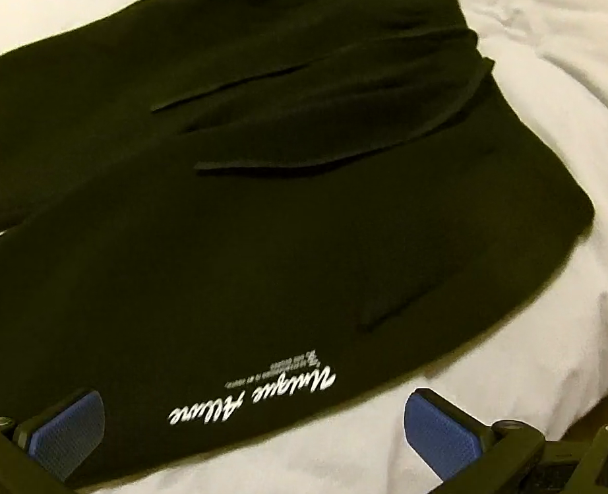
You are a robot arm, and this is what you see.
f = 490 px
Judging by eye, the lettering at (251, 397) is 28 cm from the camera.
Pixel (527, 386) has a depth from the camera of 29 cm.
The distance from the camera to pixel (79, 95) is 39 cm.
From the lens, pixel (268, 97) is about 35 cm away.
Pixel (529, 265) lies at roughly 31 cm from the camera.
From the lens, pixel (218, 384) is about 28 cm away.
